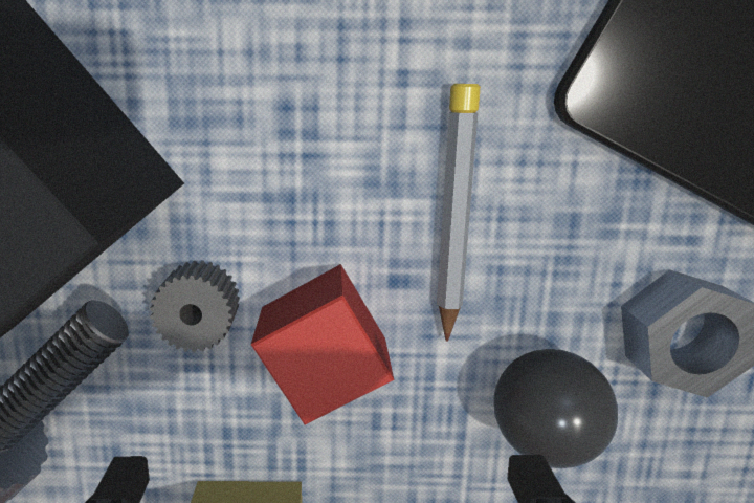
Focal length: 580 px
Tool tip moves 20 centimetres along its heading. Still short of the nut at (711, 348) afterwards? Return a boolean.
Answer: False
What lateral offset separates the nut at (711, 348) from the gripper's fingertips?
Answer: Something like 14.6 centimetres right.
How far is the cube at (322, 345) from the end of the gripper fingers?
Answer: I estimate 6.1 centimetres.
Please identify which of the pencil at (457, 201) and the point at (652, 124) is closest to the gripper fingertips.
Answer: The answer is the pencil at (457, 201).
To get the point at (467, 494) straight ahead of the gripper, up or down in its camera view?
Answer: The gripper should go down.
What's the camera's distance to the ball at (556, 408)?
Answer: Depth: 19.7 centimetres.
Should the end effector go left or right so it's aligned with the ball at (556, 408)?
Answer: Right, as far as I can tell.
